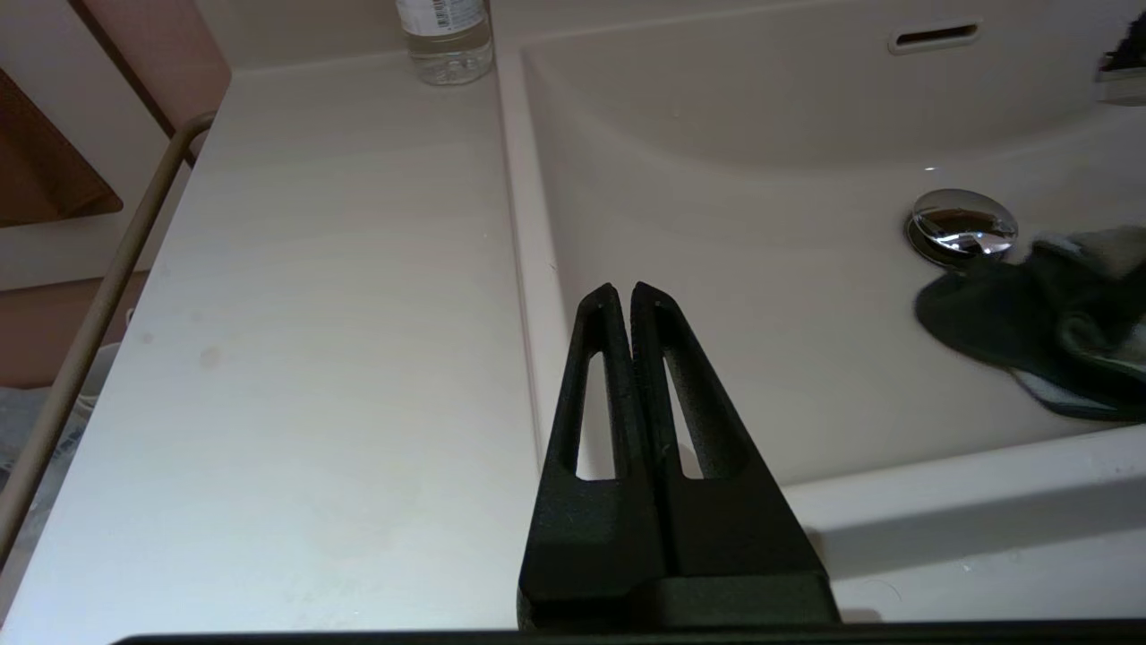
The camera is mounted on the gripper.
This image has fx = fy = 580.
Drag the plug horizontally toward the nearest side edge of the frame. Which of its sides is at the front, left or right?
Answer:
right
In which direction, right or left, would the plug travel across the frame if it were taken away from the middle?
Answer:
right
